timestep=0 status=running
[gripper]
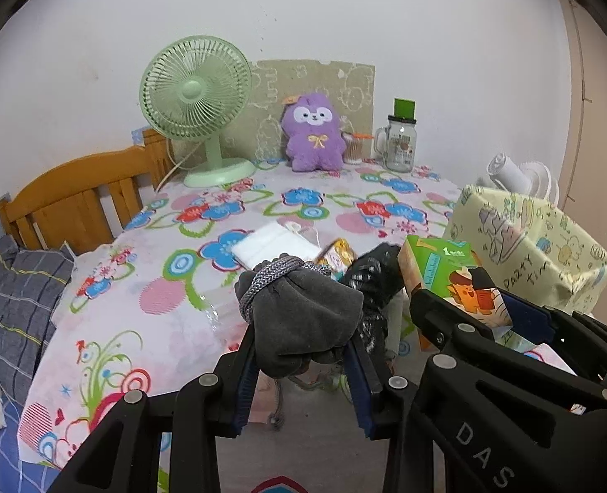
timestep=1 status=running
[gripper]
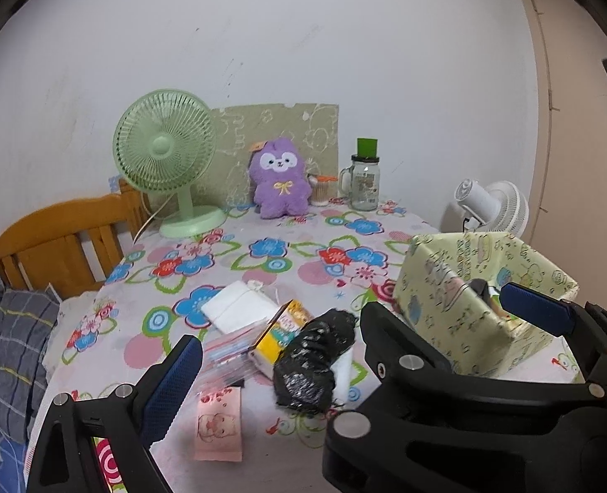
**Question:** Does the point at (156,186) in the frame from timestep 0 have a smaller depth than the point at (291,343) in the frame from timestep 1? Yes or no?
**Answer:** no

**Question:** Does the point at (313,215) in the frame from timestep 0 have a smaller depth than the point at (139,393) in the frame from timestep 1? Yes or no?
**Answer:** no

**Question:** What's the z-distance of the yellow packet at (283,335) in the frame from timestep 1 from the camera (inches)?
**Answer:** 9 inches

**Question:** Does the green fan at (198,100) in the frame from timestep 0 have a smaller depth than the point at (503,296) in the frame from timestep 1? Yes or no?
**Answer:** no

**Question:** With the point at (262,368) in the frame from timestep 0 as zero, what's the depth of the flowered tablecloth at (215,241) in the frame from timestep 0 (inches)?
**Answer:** 9 inches

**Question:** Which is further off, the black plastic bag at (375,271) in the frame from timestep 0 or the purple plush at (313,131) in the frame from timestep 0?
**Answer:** the purple plush

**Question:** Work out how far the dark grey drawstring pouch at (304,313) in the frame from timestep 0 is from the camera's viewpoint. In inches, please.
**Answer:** 4 inches

